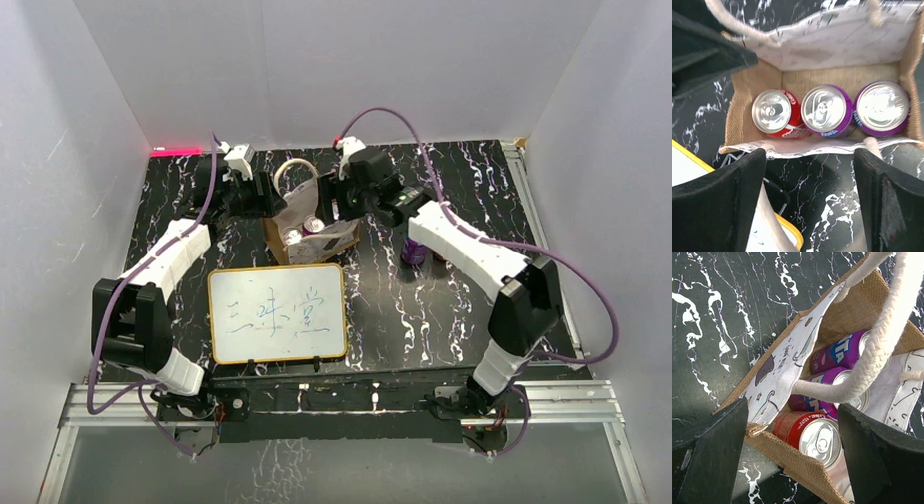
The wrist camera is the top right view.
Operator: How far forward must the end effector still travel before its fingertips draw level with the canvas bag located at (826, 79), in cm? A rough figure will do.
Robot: 21 cm
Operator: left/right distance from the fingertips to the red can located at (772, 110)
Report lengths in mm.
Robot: left: 50 mm
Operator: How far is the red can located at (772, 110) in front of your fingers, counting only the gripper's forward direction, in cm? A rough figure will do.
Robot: 10 cm
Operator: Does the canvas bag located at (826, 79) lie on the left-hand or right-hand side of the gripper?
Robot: right
